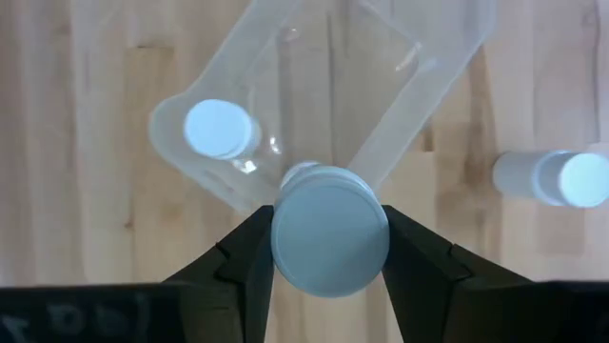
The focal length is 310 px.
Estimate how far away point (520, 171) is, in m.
0.23
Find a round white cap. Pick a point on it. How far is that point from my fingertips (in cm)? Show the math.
Where the fingertips would meet: pixel (333, 225), depth ≈ 10.9 cm
Round white cap: pixel (221, 128), depth ≈ 19.2 cm
Forward = object depth - fingertip depth = 19.2 - 10.9 = 8.3 cm
Right of the fingertips ≈ -6.1 cm
Down from the fingertips ≈ -4.6 cm
Straight-line distance = √(forward² + right² + down²) = √(8.3² + (-6.1)² + (-4.6)²) = 11.3 cm
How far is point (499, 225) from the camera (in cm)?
26.9
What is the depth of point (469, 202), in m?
0.27
